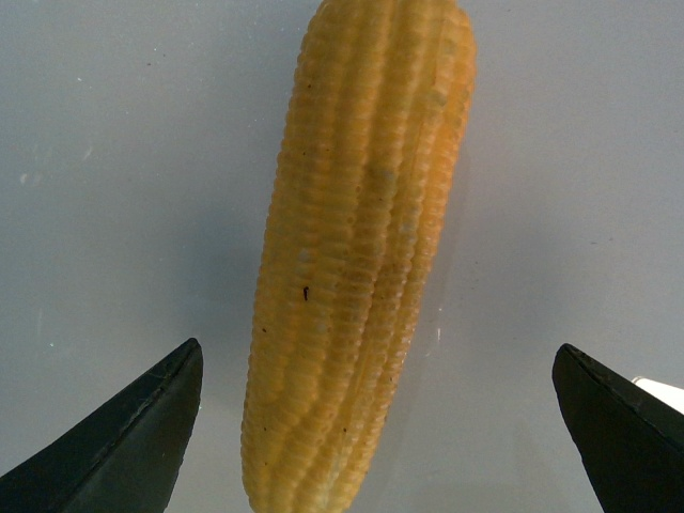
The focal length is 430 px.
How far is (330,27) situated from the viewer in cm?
10.8

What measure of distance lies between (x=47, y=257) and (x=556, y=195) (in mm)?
194

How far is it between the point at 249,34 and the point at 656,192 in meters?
0.159

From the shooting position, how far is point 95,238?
16.3 centimetres

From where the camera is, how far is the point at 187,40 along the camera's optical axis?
0.155m

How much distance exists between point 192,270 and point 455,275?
99 mm

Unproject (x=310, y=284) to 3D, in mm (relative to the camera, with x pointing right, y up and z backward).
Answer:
(-8, -6, -110)

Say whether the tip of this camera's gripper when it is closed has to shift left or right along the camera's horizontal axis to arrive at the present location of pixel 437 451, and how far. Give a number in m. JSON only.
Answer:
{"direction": "right", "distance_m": 0.029}

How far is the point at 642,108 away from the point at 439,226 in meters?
0.099

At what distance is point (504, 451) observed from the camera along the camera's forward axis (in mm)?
164

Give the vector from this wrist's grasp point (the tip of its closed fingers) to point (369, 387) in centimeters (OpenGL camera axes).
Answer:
(-0.1, -1.2, -1.6)

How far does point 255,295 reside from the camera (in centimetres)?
12.6

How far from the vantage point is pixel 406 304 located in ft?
0.377

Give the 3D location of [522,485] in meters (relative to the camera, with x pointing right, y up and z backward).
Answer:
(0.070, -0.088, -0.165)

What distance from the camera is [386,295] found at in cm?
11.0

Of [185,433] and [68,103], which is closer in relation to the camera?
[185,433]

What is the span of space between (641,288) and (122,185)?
199 mm

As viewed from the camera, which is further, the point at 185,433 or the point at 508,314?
the point at 508,314

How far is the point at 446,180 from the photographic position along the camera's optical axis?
4.49 inches

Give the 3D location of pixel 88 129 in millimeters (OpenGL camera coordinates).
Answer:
(-96, 50, -159)

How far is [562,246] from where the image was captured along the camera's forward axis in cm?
15.6

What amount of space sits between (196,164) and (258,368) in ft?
0.272

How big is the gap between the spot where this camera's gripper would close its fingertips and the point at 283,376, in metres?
0.030

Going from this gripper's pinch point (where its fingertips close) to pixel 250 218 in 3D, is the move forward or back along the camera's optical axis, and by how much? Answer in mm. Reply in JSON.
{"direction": "forward", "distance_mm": 60}
